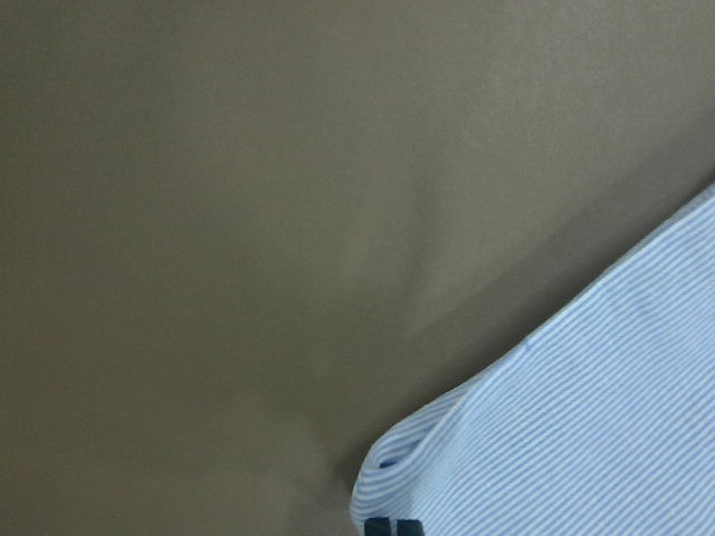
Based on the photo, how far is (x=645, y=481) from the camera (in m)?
0.170

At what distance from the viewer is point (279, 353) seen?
17.2cm

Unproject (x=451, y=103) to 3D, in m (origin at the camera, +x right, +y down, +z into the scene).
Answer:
(0.032, -0.058, 0.180)

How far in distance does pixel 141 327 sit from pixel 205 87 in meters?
0.080

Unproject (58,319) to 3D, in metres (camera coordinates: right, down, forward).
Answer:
(-0.093, 0.015, 0.162)

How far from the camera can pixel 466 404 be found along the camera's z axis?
0.156m

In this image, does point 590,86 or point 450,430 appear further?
point 590,86

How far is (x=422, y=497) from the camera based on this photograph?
0.157m

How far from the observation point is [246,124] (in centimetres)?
17.0

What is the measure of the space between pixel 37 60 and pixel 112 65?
0.073 ft

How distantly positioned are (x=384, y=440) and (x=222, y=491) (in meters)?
0.059

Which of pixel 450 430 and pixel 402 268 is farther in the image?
pixel 402 268

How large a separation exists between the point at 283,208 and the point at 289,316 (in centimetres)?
3.6

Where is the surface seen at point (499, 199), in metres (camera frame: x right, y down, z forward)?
(0.050, -0.025, 0.182)

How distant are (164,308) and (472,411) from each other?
0.101 metres

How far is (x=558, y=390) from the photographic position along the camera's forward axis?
16.4cm

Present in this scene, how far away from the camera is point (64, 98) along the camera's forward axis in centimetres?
16.1

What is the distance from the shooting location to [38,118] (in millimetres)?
160

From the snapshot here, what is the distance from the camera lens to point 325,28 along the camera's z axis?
173mm

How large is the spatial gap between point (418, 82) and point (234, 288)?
94 millimetres
